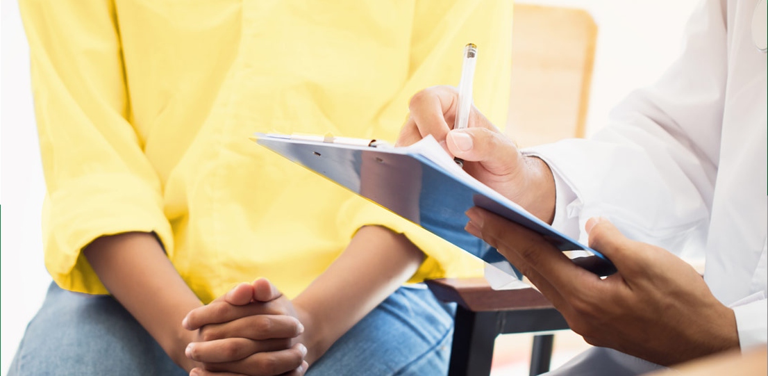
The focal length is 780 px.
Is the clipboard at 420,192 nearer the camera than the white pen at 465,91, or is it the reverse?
the clipboard

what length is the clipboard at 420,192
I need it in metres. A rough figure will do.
about 0.31 m

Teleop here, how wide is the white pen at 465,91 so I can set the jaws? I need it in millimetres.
about 11 mm

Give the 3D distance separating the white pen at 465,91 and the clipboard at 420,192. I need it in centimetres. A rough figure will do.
about 14 cm

